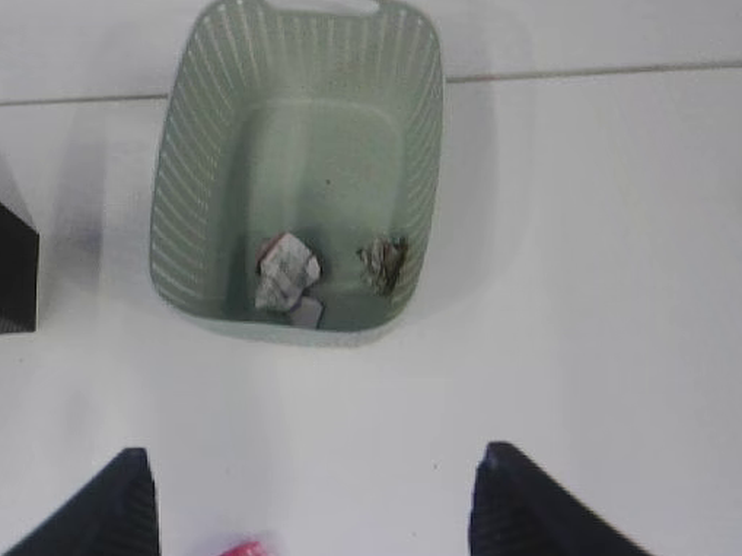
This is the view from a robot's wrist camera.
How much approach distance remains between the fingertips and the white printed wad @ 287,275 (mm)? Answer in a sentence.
The along-axis distance from the fingertips to the white printed wad @ 287,275 works out to 316 mm.

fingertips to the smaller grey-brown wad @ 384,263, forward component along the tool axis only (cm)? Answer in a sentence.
The axial distance from the jaws to the smaller grey-brown wad @ 384,263 is 33.1 cm.

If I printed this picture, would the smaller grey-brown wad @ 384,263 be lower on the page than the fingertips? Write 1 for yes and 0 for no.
0.

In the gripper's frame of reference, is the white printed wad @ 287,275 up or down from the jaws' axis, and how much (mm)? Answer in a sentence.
The gripper's vertical error to the white printed wad @ 287,275, expressed in its own frame, is 88 mm down.

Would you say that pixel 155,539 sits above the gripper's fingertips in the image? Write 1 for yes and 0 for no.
0.

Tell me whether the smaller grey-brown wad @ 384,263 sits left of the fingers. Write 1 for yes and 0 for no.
0

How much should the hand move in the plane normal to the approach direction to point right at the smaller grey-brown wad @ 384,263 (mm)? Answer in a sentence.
In gripper coordinates, pointing the fingers straight at the smaller grey-brown wad @ 384,263 calls for a shift of 54 mm to the right and 87 mm down.

